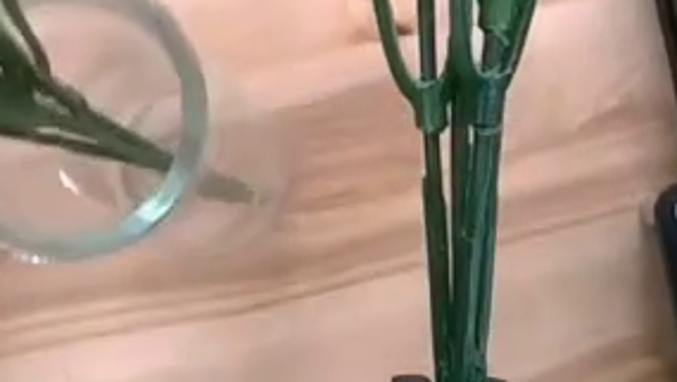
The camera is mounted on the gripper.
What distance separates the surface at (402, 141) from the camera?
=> 272 mm
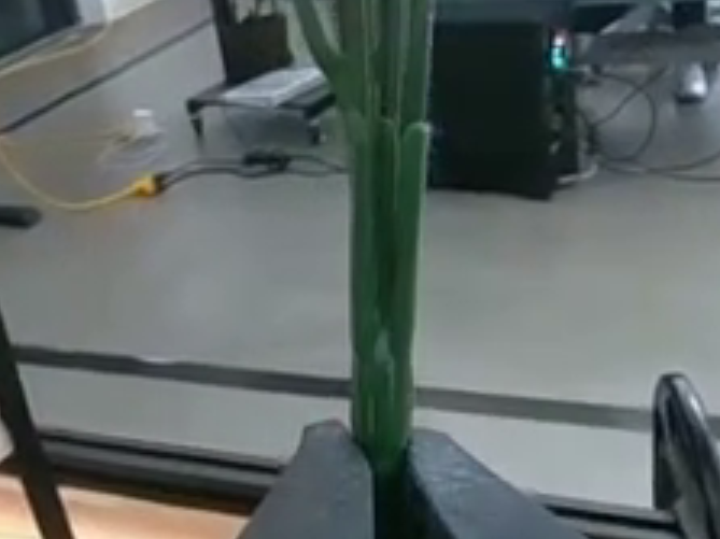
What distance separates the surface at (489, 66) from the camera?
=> 2748 mm
